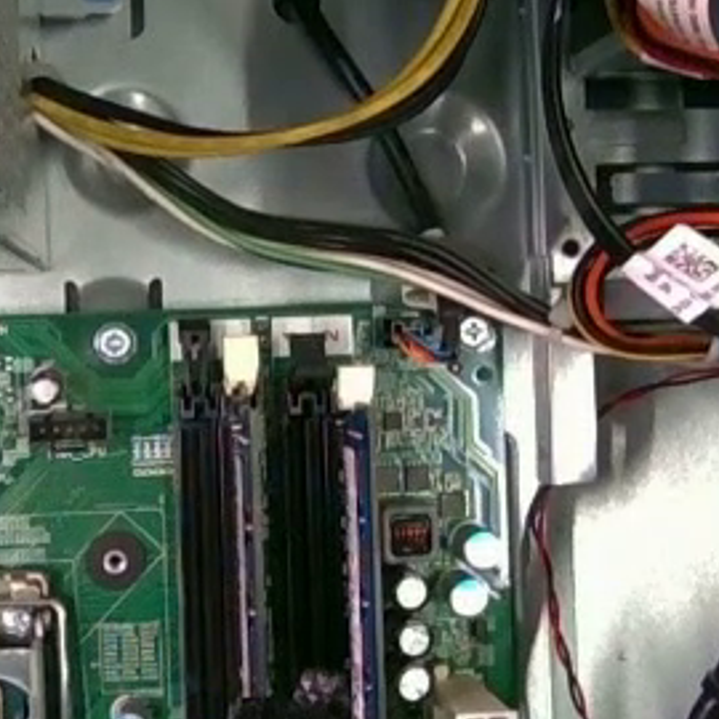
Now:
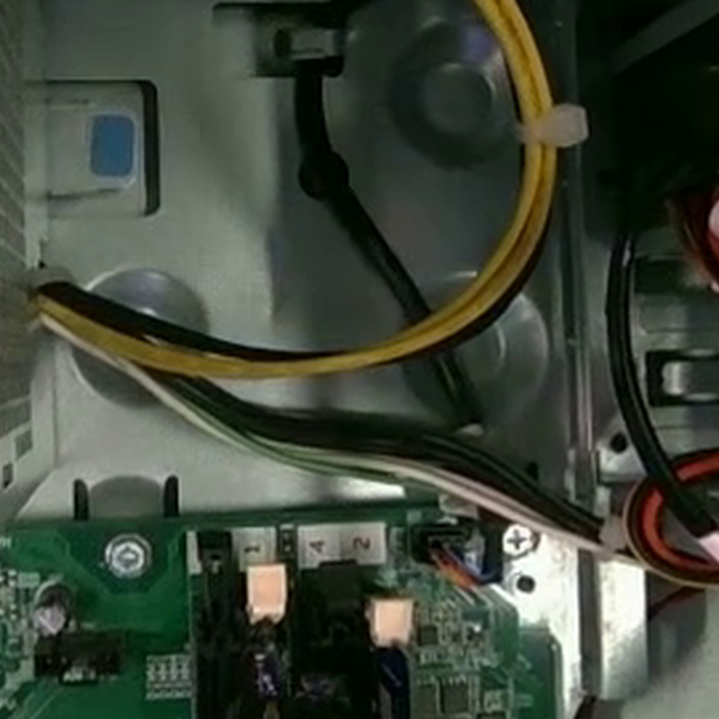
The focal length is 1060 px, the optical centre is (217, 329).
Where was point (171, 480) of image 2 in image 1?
[155, 281]
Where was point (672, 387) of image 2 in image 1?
[621, 196]
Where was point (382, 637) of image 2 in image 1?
[346, 402]
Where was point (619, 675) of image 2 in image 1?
[570, 462]
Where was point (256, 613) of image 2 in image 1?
[232, 382]
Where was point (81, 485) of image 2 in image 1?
[71, 286]
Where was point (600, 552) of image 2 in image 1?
[550, 335]
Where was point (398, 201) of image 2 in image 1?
[366, 26]
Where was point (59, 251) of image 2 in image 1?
[51, 71]
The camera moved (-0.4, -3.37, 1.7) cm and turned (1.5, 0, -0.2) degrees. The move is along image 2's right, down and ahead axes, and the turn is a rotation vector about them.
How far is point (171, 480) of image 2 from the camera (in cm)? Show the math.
In image 1: (155, 281)
Lens distortion: small
Without the rotation = (155, 281) rotated by (-1.5, 0, 0.2) degrees = (155, 309)
Shift in y = 309 − 480 = -171 px
Pixels from centre = 309 − 329 = -20 px
Depth = (focal length × move down − pixels from centre × move ahead) ÷ shift = (1060 × (-3.37) − (-20) × 1.7) ÷ (-171) = (-3572.2 − (-34)) ÷ (-171) = -3538.2 ÷ (-171) = 20.7 cm
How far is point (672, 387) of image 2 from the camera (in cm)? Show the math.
In image 1: (621, 196)
Lens distortion: small
Without the rotation = (621, 196) rotated by (-1.5, 0, 0.2) degrees = (620, 226)
Shift in y = 226 − 387 = -161 px
Pixels from centre = 226 − 329 = -103 px
Depth = (focal length × move down − pixels from centre × move ahead) ÷ shift = (1060 × (-3.37) − (-103) × 1.7) ÷ (-161) = (-3572.2 − (-175.1)) ÷ (-161) = -3397.1 ÷ (-161) = 21.1 cm
